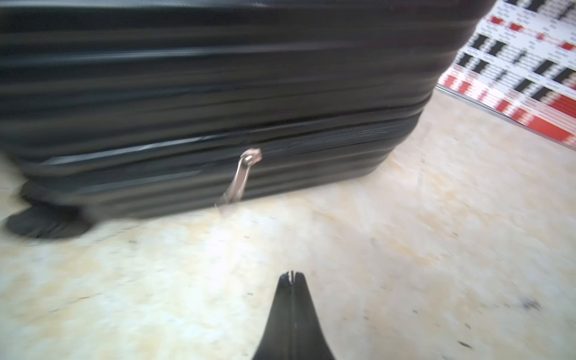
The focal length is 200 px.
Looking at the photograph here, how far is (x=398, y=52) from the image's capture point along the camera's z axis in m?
0.115

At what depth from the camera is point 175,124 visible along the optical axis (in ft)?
0.382

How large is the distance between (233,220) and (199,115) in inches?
5.91

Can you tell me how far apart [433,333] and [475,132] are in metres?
0.329

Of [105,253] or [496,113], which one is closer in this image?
[105,253]

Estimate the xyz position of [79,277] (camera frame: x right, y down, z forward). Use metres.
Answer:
(-0.209, 0.093, 0.203)

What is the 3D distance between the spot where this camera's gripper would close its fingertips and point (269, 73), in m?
0.103

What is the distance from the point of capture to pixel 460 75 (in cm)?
41.3

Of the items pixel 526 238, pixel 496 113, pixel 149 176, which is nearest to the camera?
pixel 149 176

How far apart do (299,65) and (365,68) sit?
40 mm

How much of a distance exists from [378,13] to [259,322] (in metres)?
0.238

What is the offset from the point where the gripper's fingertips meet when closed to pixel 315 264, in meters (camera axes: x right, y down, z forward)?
(0.030, 0.039, 0.130)

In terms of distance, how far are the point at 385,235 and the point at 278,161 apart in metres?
0.170

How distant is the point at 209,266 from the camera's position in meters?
0.216

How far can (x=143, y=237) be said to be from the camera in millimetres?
225

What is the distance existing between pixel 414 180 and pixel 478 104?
28.7 cm

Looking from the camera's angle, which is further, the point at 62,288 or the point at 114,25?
the point at 62,288

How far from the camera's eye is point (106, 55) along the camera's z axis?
0.086 metres

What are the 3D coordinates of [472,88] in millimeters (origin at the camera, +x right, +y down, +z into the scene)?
(379, -172, 414)

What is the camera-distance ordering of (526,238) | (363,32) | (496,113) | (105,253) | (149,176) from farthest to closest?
(496,113), (526,238), (105,253), (149,176), (363,32)

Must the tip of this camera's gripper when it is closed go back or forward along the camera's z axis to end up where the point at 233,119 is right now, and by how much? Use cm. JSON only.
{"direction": "forward", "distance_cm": 2.8}

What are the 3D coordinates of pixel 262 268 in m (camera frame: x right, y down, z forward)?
(-0.028, 0.091, 0.220)

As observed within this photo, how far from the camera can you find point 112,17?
0.256 ft

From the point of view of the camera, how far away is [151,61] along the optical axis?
91 mm

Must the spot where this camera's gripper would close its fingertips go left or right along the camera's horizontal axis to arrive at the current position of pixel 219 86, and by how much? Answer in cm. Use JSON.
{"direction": "left", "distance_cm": 3.7}

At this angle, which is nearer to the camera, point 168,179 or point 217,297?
point 168,179

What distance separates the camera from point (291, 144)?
149mm
